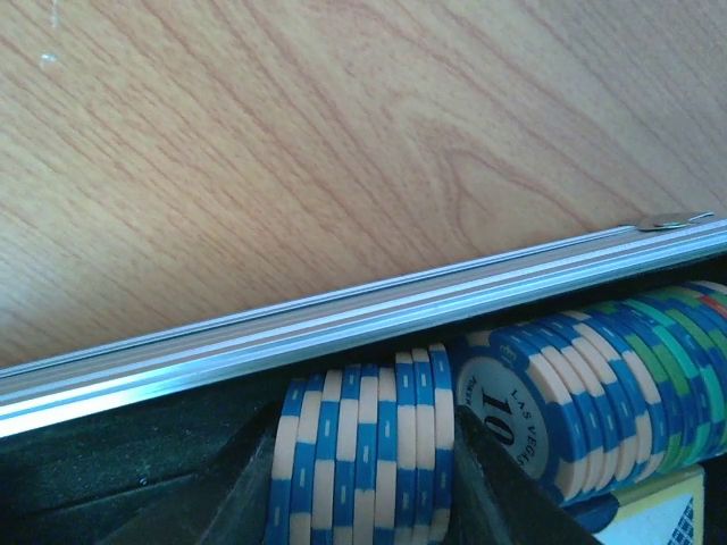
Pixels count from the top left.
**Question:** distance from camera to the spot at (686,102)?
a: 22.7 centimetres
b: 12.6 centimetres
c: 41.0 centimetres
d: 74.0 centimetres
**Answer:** b

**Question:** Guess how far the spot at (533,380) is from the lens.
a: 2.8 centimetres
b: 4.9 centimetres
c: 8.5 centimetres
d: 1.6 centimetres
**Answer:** c

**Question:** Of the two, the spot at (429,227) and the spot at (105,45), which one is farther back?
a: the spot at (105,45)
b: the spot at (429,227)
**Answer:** b

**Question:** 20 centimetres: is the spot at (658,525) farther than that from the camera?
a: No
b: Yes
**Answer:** a

